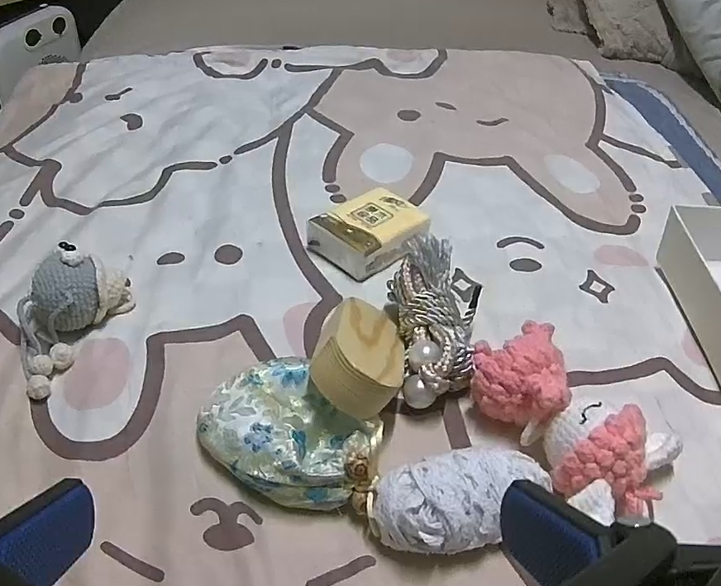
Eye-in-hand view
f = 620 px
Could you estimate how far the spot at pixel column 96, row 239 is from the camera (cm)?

Maybe 44 cm.

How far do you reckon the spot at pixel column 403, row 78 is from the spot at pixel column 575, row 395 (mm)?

My estimate is 443 mm.

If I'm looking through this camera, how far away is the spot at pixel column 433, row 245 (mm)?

Depth: 366 mm.

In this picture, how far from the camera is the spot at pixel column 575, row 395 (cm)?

35 cm or so.

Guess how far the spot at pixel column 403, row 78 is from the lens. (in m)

0.67 m from the camera.

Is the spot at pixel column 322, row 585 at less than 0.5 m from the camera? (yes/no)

Yes.

